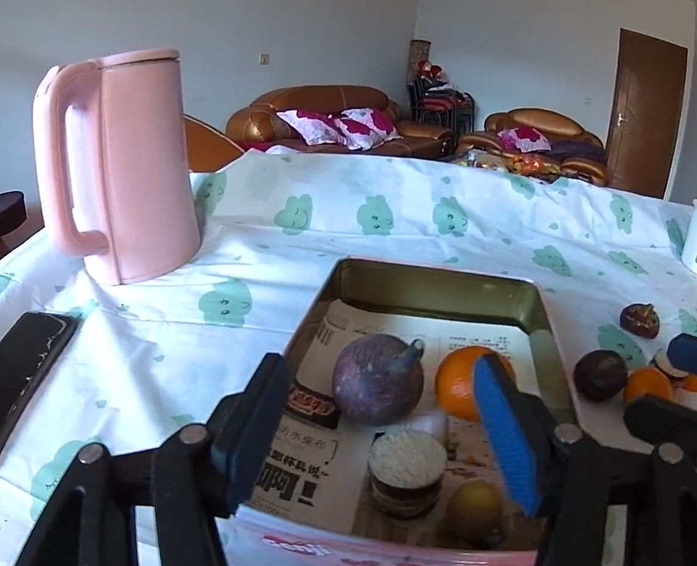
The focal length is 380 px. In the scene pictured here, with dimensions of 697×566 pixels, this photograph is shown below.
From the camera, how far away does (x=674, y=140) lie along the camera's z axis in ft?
9.048

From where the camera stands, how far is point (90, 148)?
25.1cm

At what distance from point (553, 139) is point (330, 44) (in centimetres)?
243.5

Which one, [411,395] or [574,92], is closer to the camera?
[411,395]

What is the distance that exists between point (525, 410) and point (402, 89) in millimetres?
4787

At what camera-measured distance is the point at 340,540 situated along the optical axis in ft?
0.338

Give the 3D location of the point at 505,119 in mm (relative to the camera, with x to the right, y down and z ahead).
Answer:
(1703, -1791, 3535)

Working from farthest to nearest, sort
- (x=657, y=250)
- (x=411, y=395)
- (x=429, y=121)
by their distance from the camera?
(x=429, y=121), (x=657, y=250), (x=411, y=395)

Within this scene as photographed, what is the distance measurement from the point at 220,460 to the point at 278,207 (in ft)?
1.281

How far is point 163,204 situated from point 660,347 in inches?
18.89

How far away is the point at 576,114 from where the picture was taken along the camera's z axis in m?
3.337

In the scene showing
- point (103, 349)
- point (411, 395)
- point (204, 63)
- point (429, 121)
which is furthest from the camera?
point (429, 121)

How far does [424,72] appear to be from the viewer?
149.83 inches

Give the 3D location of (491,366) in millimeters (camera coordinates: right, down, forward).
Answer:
(43, 25, 104)

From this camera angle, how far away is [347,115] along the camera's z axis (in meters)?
2.900

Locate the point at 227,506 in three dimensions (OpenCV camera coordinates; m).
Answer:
(-0.026, 0.046, 0.064)

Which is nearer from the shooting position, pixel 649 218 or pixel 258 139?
pixel 649 218

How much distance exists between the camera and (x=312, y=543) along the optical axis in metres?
0.108

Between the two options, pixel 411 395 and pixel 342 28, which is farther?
pixel 342 28

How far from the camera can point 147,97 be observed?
0.869ft

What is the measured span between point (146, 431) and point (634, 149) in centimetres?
471.6

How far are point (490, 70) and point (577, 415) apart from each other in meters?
4.665

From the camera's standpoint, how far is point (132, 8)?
60.01 inches
